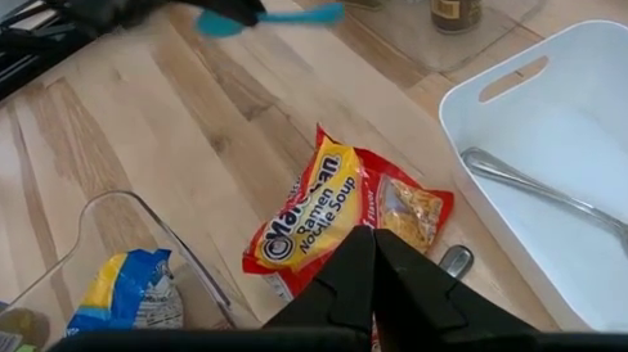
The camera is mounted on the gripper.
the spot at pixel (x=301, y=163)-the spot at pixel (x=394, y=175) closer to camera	The spot at pixel (x=394, y=175).
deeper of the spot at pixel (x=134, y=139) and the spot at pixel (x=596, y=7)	The spot at pixel (x=134, y=139).
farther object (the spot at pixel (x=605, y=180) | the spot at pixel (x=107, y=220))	The spot at pixel (x=107, y=220).
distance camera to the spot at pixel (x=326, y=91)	41.6cm.
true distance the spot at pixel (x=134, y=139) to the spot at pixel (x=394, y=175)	29.2cm.
